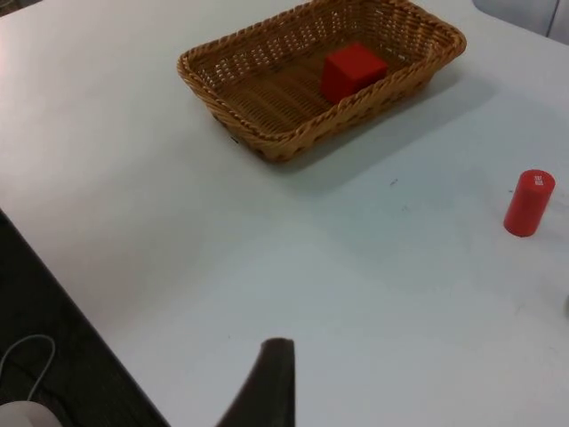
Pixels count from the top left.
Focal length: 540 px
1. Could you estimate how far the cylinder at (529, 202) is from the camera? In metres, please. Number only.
0.470
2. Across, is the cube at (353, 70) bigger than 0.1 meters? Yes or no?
no
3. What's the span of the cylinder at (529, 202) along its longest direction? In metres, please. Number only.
0.065
